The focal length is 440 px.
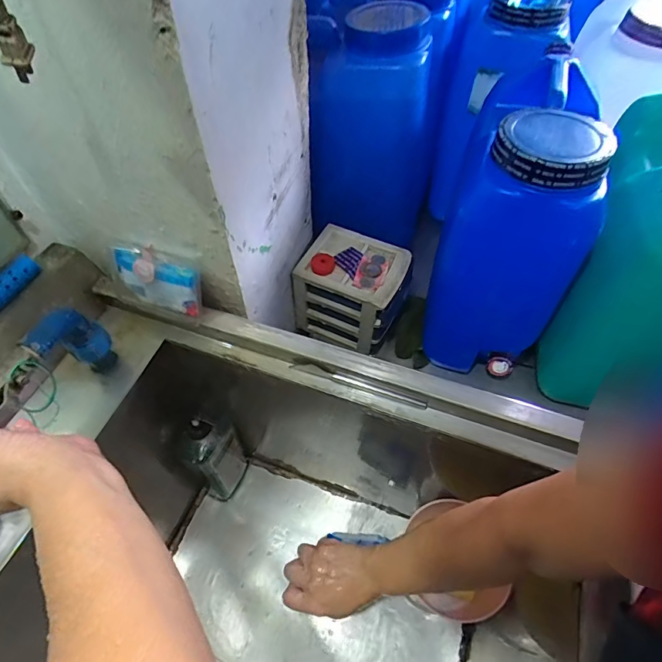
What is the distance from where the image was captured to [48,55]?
0.361 meters

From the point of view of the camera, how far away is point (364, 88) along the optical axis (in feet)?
2.151

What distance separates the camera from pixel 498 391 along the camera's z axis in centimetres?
75.1

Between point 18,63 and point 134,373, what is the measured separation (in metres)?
0.350

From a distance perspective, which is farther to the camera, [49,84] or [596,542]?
[49,84]

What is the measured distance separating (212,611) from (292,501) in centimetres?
20.8

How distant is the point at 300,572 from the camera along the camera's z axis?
0.541 m

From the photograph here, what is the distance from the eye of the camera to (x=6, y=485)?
27.9 centimetres

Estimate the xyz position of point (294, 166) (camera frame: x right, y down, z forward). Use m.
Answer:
(-0.051, -0.228, 0.605)

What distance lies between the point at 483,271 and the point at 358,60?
35.0cm

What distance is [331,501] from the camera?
803 mm

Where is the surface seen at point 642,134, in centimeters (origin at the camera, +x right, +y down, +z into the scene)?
(42.6, -26.9, 59.9)

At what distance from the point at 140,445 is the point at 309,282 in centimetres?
41.6

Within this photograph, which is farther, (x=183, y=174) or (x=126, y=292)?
(x=126, y=292)

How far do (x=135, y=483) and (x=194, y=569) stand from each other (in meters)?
0.178

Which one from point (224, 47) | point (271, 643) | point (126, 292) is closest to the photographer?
point (224, 47)

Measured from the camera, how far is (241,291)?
1.780ft

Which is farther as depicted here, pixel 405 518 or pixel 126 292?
pixel 405 518

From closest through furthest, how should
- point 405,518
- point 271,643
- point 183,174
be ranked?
1. point 183,174
2. point 271,643
3. point 405,518

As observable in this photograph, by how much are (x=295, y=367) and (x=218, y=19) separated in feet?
1.146

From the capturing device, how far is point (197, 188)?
426mm

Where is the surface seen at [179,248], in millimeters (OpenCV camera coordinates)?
(-177, -96, 509)

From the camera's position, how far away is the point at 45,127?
42.5 centimetres
